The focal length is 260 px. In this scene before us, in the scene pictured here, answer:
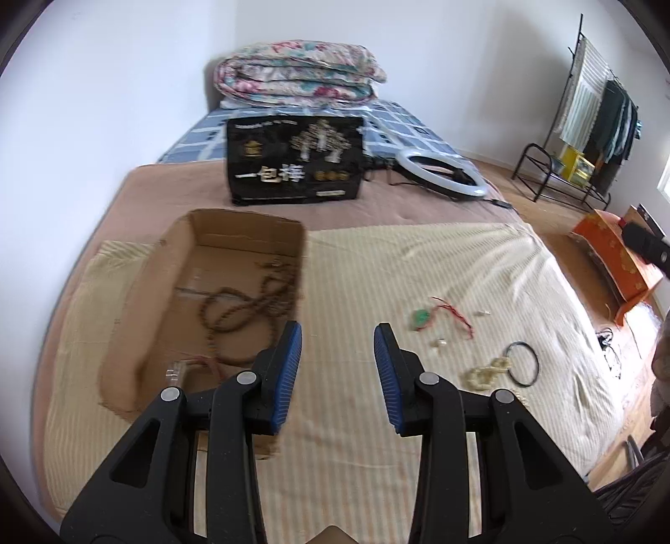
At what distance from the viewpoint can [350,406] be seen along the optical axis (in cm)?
22.8

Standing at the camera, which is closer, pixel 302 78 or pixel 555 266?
pixel 555 266

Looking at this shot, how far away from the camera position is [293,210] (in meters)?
0.429

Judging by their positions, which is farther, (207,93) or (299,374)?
(207,93)

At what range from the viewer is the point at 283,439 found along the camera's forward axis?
197 millimetres

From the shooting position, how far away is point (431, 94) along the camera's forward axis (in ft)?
4.547

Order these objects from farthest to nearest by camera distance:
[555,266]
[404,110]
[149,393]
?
[404,110]
[555,266]
[149,393]

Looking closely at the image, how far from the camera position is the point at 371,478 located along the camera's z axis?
0.177 meters

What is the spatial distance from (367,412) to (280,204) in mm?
354

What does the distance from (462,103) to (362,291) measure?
1841 mm

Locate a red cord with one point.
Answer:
(457, 316)

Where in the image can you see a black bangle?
(524, 362)

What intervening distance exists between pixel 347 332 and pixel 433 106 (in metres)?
1.778

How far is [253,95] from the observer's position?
0.897 m

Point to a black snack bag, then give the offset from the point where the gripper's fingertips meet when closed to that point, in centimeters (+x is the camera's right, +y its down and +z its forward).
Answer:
(293,168), offset (-7.1, -19.7, 28.1)

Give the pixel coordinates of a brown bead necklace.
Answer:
[247, 301]

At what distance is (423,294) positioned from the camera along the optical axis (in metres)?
0.335

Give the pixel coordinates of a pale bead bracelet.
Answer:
[482,375]

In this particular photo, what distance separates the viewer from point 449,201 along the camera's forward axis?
0.525 meters

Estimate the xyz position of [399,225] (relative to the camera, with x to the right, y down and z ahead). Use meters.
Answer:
(0.108, -0.065, 0.426)

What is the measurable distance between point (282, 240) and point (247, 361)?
0.158 m

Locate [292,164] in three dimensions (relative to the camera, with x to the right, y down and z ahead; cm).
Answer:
(-7.3, -16.7, 40.8)

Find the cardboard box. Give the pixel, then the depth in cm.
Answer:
(235, 234), 32.6 cm
